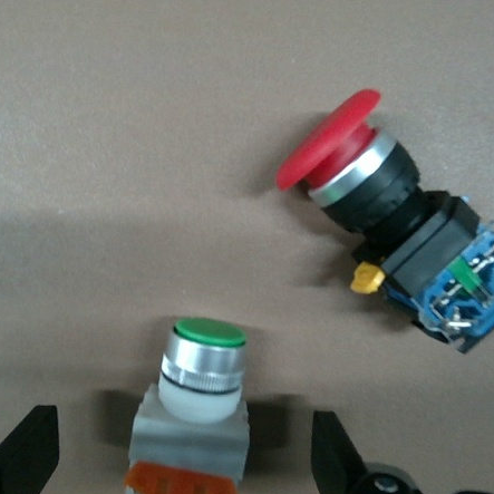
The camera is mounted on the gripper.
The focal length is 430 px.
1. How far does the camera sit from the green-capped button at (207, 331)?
about 14.2 cm
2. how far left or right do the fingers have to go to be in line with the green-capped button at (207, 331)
0.9 cm to the right
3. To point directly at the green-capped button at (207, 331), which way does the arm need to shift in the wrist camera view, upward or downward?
up
